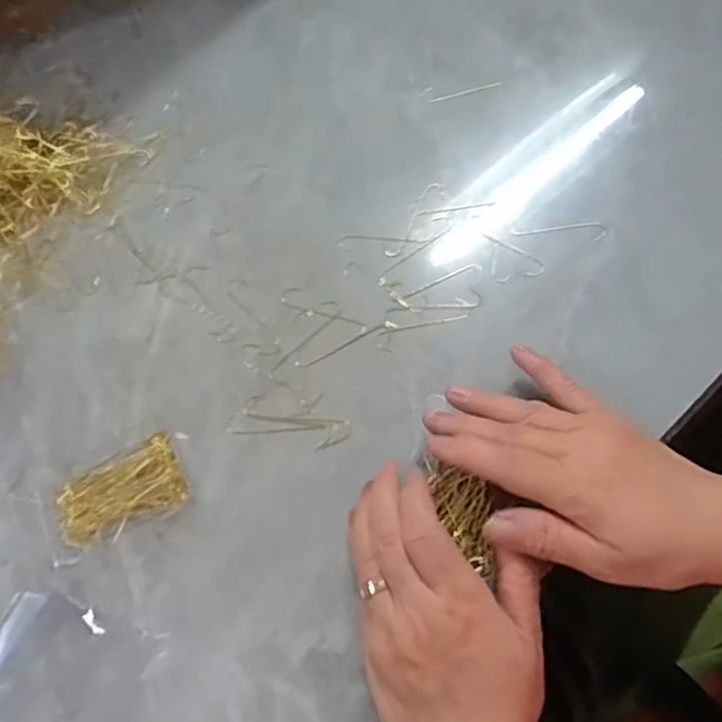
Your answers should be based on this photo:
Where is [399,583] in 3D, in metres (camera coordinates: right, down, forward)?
(0.021, 0.103, 0.329)

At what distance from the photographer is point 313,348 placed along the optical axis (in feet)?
1.410

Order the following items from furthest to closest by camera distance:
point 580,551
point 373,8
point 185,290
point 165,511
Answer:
1. point 373,8
2. point 185,290
3. point 165,511
4. point 580,551

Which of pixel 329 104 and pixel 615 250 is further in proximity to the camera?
pixel 329 104

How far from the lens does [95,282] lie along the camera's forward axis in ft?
1.568

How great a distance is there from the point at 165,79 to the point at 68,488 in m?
0.322

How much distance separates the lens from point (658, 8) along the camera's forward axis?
19.11 inches

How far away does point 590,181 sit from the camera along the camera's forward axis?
431mm

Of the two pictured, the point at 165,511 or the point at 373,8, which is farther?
the point at 373,8

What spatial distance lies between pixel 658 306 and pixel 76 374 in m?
0.372

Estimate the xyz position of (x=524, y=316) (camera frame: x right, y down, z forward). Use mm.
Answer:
(104, -29, 409)

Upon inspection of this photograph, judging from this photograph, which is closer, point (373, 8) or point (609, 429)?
point (609, 429)

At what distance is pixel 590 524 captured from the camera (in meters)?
0.311

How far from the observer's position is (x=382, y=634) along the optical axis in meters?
0.333

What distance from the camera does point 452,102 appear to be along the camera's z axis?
0.471 m

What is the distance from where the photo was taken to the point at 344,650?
368 millimetres

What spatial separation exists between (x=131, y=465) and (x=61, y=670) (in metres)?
0.105

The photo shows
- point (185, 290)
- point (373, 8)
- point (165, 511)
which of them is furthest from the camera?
point (373, 8)

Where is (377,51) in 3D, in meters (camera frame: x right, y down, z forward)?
(0.014, -0.250, 0.512)

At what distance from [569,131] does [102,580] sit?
405 millimetres

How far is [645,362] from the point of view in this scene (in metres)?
0.384

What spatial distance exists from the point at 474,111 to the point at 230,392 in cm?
26.0

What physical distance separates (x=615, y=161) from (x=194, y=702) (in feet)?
1.335
